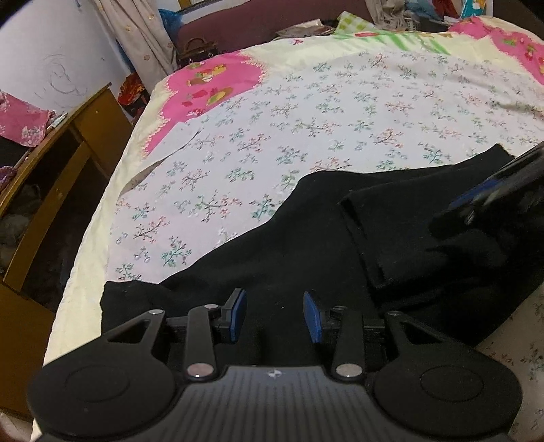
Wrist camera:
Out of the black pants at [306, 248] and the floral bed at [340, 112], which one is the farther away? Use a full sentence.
Comparing the black pants at [306, 248] with the floral bed at [340, 112], the object at greater depth is the floral bed.
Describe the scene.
Black pants are spread out on a bed covered with a white floral sheet that has pink and green areas near its edges. A black gripper with blue-tipped fingers is at the bottom, and another dark, blurry gripper reaches in from the right. A wooden frame and some pink fabric are visible on the left.
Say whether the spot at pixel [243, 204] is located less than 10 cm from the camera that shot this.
no
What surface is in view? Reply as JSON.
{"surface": "bed with a floral sheet"}
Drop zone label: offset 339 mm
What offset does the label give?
The label gives an offset of 339 mm.
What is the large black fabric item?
A pair of black pants
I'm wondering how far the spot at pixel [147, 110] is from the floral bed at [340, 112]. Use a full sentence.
Between the floral bed at [340, 112] and the spot at pixel [147, 110], the distance is 62.0 cm.
